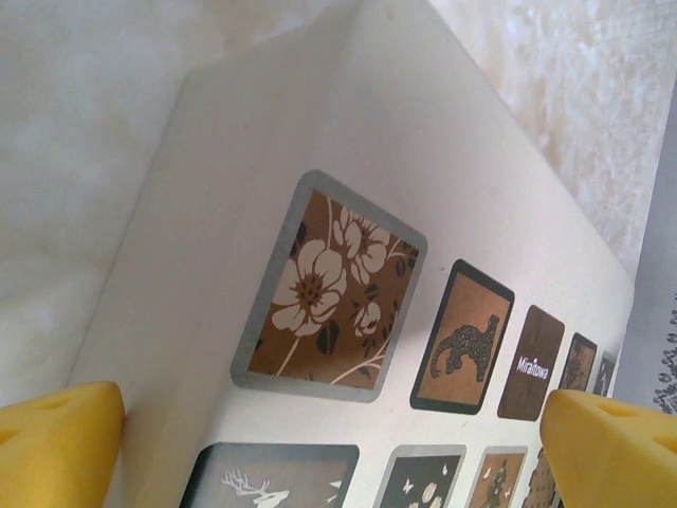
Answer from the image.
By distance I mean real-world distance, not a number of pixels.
From the spot at pixel (236, 207) to the spot at pixel (258, 120) it is 0.8 inches.
The depth at the spot at pixel (258, 120) is 3.6 inches.
Measured in 3D, the distance from the spot at pixel (400, 442) to the spot at pixel (471, 72) is 3.6 inches.
The segment joining the spot at pixel (430, 450) and the spot at pixel (614, 182) has a length of 17.8 inches.
Of the spot at pixel (92, 145) and the spot at pixel (471, 72), the lower depth value goes to the spot at pixel (471, 72).
